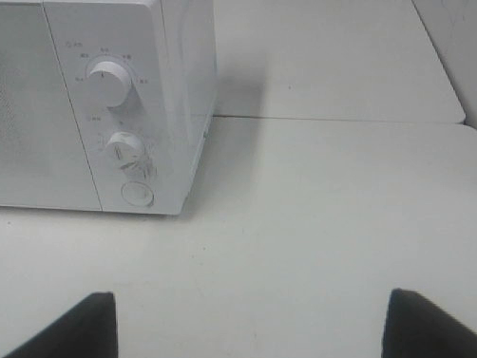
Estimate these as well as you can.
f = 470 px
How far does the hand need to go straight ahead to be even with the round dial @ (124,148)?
35.6 cm
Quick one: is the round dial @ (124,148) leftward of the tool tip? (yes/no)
Yes
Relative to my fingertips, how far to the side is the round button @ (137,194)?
11.6 cm left
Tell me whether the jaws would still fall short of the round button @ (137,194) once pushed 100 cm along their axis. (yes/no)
No
